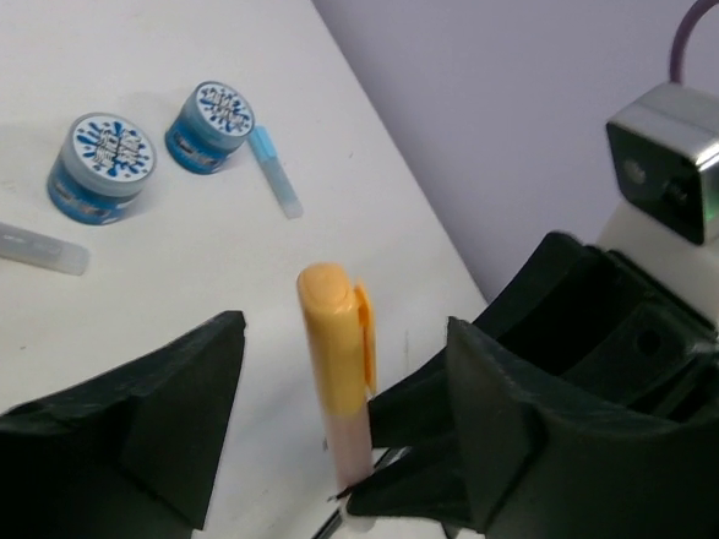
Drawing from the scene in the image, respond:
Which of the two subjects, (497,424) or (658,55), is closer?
(497,424)

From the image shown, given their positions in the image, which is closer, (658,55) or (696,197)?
(696,197)

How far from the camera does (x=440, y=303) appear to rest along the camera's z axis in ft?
2.281

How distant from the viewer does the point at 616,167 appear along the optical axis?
0.170 meters

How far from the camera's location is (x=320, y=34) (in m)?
0.758

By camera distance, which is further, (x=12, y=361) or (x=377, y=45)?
(x=377, y=45)

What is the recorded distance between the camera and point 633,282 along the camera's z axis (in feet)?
0.542

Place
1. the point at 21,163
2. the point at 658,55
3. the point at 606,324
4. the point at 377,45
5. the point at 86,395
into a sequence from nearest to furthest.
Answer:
the point at 86,395 → the point at 606,324 → the point at 21,163 → the point at 658,55 → the point at 377,45

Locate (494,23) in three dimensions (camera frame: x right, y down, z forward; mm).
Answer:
(191, -348, 678)

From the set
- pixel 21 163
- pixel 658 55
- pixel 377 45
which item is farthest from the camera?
pixel 377 45

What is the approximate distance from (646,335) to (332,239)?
46.6cm

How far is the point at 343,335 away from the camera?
0.404 ft

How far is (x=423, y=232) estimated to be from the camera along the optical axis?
737 millimetres

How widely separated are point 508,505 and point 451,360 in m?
0.055

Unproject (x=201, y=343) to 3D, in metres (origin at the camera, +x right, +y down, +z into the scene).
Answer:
(-0.038, 0.018, 0.115)

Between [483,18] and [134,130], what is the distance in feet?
1.732

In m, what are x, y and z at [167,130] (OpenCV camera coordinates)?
(-0.196, -0.142, 0.490)

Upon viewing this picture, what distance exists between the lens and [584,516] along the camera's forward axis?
0.060 m

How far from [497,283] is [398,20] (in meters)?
0.452

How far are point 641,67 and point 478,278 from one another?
38.3 centimetres

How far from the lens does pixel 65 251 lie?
14.54 inches

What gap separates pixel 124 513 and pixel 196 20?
63.1 centimetres

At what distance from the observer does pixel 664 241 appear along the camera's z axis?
6.53 inches
